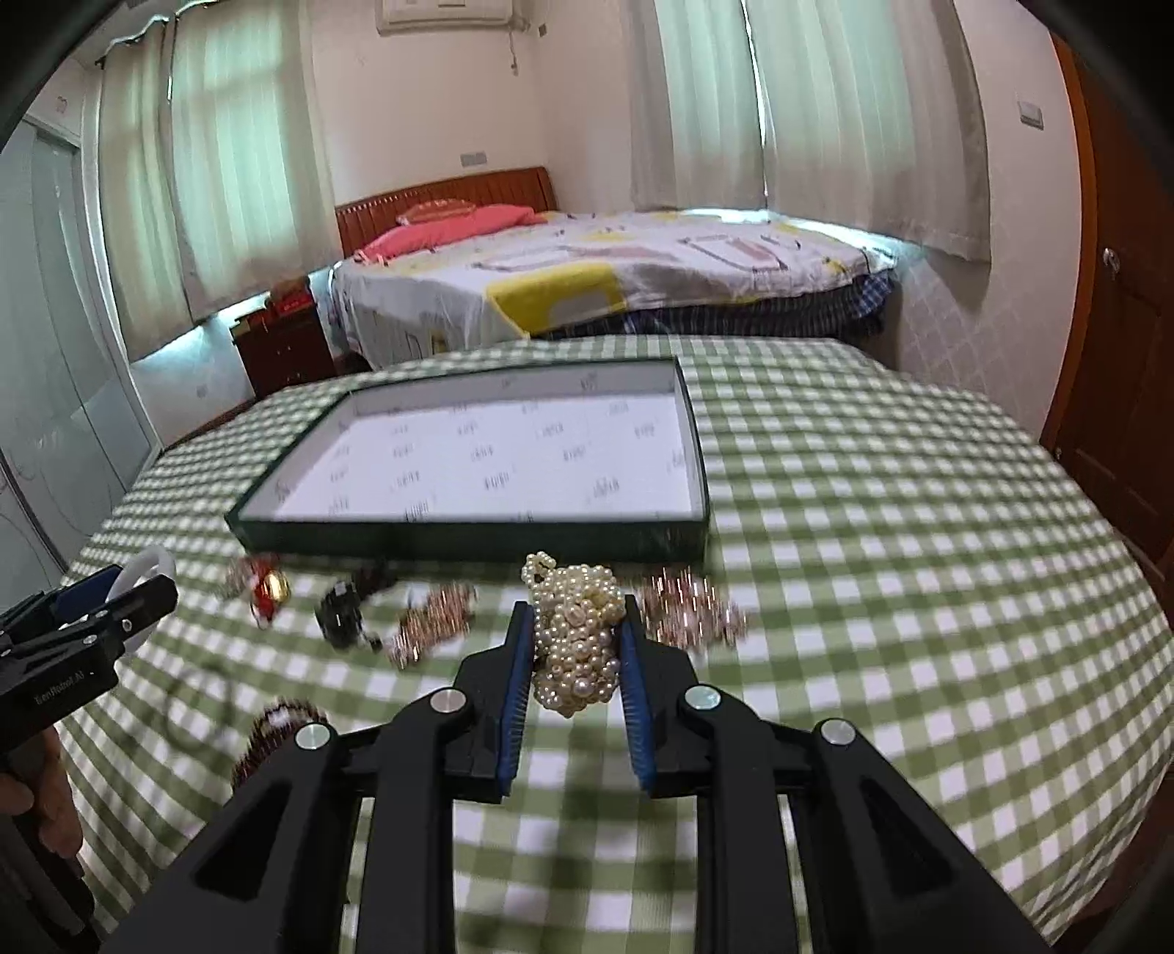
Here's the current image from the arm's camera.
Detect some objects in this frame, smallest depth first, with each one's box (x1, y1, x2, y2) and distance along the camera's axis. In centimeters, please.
black hair accessory: [316, 564, 398, 651], 21.3 cm
red and gold ornament: [224, 555, 291, 628], 23.8 cm
bed: [330, 168, 895, 368], 75.7 cm
brown wooden nightstand: [232, 306, 336, 399], 175.7 cm
red pillow: [356, 205, 546, 261], 178.8 cm
red pillow: [396, 199, 478, 225], 188.3 cm

